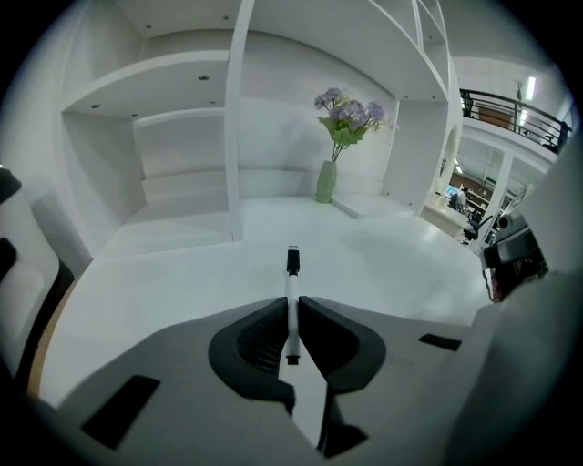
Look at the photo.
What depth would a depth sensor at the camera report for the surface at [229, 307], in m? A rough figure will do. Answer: The surface at [229, 307] sits about 0.13 m away.
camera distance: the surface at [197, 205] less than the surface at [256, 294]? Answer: Nope.
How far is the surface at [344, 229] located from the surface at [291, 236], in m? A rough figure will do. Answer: Around 0.13 m.
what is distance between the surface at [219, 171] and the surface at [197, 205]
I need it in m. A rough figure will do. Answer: Close to 0.12 m.
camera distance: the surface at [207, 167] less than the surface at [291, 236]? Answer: Nope.
